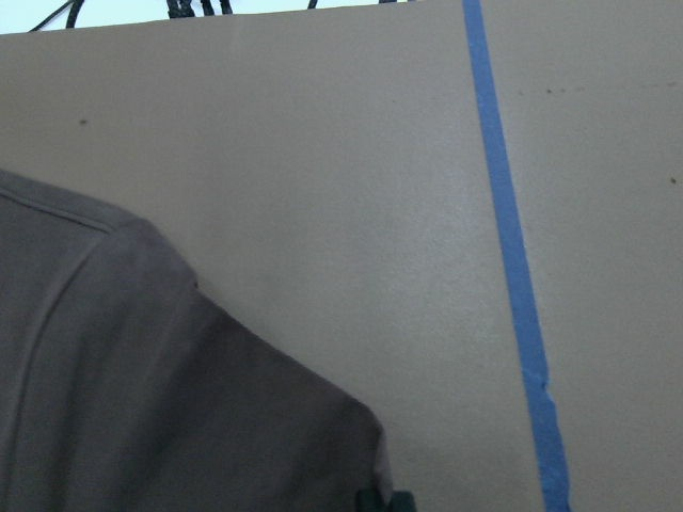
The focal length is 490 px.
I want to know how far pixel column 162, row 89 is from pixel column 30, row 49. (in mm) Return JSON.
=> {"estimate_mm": 101}
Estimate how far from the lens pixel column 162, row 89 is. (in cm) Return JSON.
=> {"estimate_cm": 27.8}
